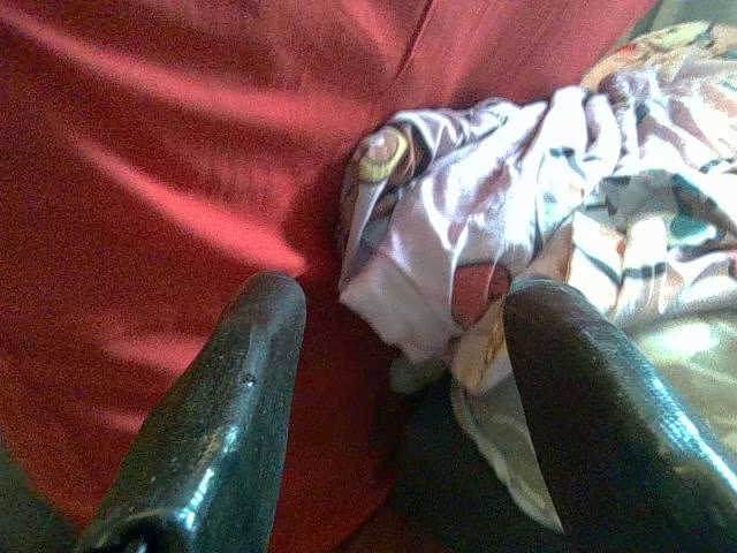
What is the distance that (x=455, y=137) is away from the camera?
44.1cm

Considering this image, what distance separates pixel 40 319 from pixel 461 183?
32.2cm

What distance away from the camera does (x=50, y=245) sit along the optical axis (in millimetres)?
221

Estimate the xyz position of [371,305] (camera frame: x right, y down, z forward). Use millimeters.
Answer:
(2, 23, 375)

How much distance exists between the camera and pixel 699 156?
607mm

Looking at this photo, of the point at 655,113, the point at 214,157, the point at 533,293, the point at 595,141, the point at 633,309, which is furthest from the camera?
the point at 655,113

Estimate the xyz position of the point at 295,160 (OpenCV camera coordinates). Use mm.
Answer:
(-50, -80, 315)

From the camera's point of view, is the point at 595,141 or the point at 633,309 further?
the point at 595,141

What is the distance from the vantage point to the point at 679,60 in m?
0.931

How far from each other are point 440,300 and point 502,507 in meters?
0.267

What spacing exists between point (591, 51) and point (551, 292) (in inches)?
28.03

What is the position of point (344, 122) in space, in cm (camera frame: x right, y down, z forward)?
(-1.7, -11.3, 33.6)

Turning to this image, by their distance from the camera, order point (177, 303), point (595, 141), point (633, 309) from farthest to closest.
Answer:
point (595, 141), point (633, 309), point (177, 303)

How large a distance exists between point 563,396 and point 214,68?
0.675ft

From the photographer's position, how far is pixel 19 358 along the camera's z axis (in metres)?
0.265

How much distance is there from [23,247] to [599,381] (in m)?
0.248

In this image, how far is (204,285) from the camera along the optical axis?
0.301 metres

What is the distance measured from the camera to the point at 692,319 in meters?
0.377

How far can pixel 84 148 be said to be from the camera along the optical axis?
19.2 cm

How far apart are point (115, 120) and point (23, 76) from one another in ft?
0.113

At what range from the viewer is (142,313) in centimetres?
28.4

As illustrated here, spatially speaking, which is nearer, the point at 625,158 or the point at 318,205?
the point at 318,205

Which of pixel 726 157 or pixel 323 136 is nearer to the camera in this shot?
pixel 323 136
